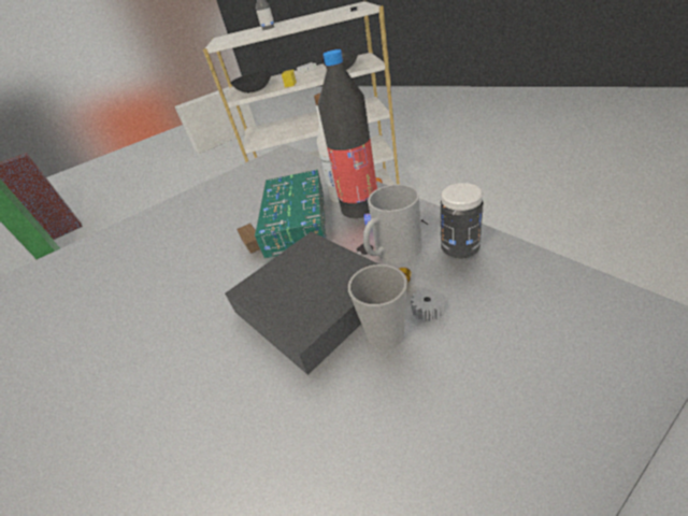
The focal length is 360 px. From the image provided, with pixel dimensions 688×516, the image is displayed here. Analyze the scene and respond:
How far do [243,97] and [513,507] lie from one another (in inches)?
65.36

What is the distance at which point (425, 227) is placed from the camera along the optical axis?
0.714 m

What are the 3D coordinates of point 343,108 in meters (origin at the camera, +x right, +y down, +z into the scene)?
(-0.001, -0.261, 0.633)

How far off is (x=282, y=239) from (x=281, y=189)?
164mm

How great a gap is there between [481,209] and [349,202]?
27.9 cm

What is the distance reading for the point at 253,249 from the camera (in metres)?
0.748

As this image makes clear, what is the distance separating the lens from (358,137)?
26.47 inches

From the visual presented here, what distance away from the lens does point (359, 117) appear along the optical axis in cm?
65.5

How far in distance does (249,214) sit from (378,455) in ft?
2.068

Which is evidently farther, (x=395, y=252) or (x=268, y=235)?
(x=268, y=235)

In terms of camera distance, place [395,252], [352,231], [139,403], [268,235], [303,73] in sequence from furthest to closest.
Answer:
[303,73] > [352,231] > [268,235] > [395,252] > [139,403]

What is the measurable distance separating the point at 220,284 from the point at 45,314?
0.363 metres

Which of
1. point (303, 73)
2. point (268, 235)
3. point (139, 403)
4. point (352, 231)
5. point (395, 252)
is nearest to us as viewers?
point (139, 403)

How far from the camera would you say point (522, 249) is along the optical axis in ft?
2.025

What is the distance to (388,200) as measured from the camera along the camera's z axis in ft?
2.165

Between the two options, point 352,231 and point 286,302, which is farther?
point 352,231

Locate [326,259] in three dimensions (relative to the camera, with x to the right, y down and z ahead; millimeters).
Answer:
(-30, 3, 615)

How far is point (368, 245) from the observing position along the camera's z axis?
608 millimetres

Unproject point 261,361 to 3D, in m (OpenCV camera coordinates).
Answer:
(-0.122, 0.153, 0.538)

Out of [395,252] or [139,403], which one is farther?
[395,252]

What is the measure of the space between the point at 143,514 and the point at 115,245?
2.158 ft

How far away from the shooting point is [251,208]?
2.958 feet

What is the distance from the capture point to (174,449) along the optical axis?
0.458 m
